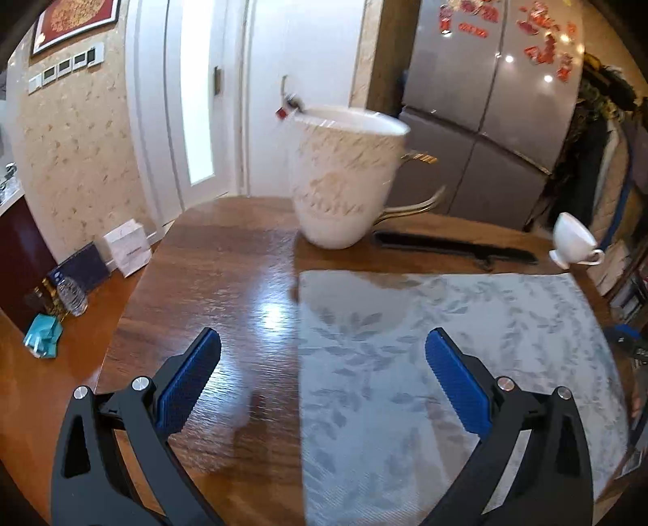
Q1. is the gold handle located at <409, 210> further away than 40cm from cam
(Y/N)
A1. N

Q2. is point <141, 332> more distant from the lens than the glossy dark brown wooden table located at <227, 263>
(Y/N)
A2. N

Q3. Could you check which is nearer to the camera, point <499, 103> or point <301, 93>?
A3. point <499, 103>

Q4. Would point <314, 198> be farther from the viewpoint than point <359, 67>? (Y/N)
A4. N

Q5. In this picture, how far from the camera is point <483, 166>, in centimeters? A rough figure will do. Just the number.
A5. 74

